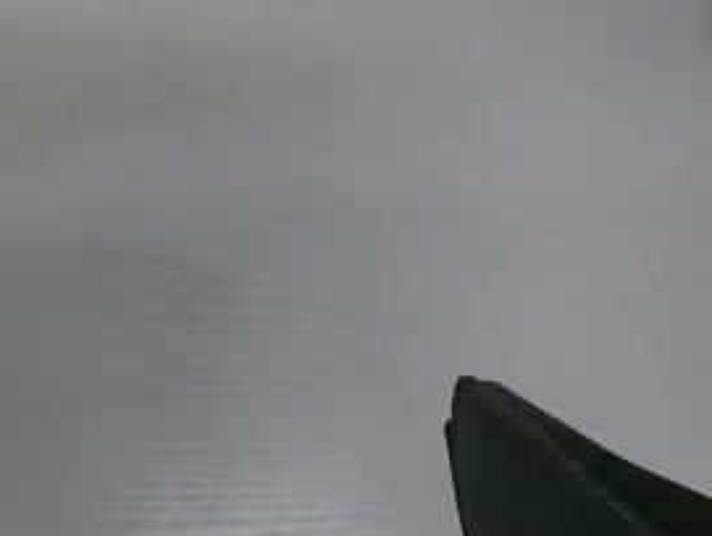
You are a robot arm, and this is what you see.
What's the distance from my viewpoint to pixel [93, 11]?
Roughly 9.7 inches
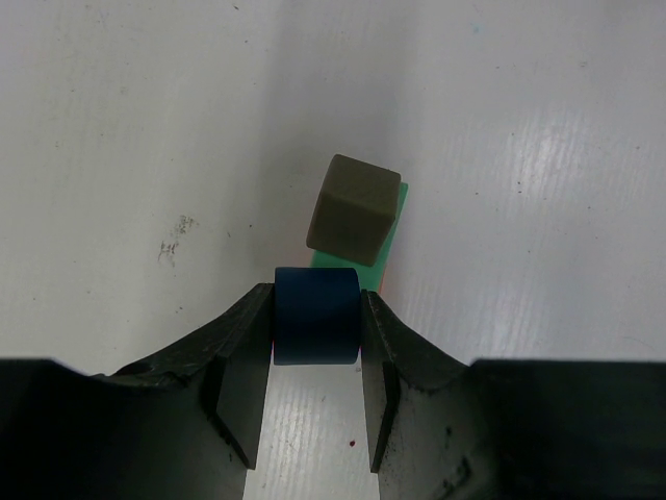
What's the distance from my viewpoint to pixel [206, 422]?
Roughly 2.8 inches
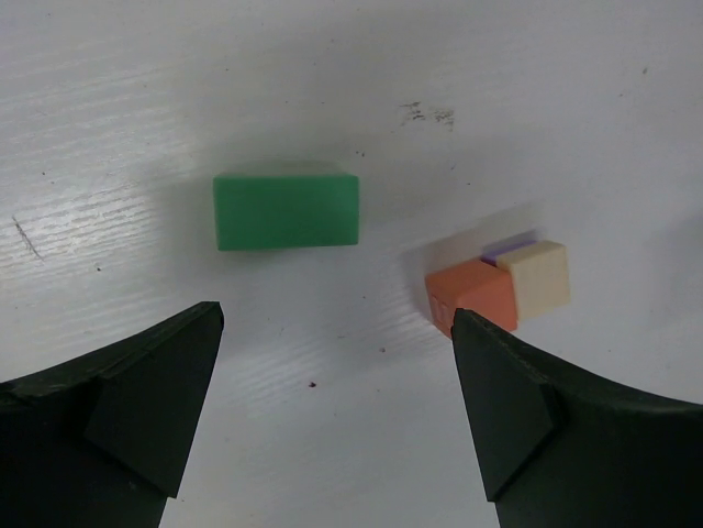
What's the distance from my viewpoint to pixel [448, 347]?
Roughly 9.0 inches
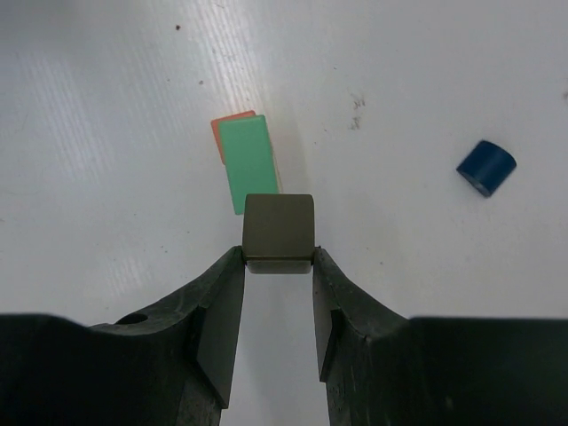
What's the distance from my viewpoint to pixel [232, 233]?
Roughly 10.6 inches
